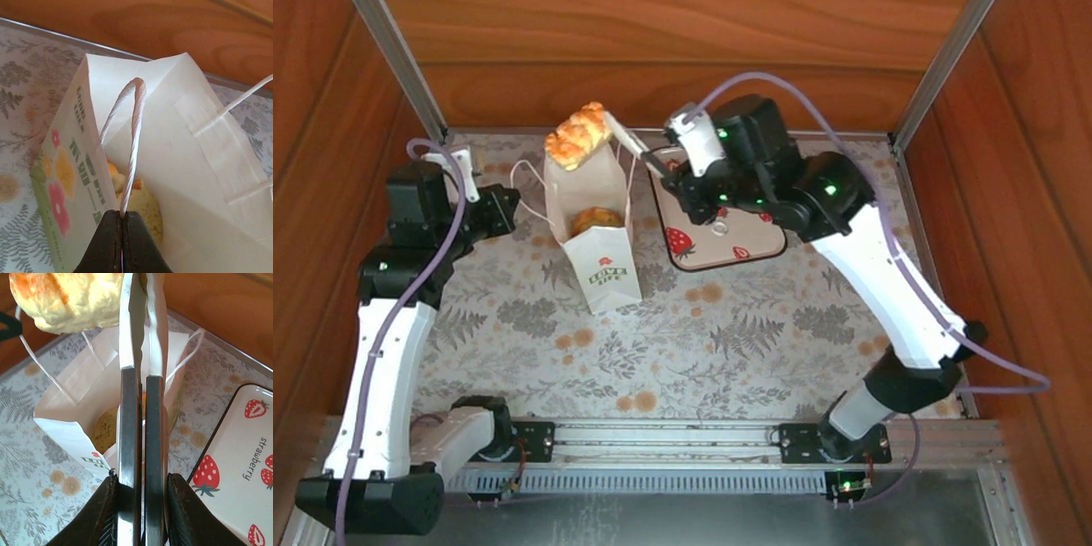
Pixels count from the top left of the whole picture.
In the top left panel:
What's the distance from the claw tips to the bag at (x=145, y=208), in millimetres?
269
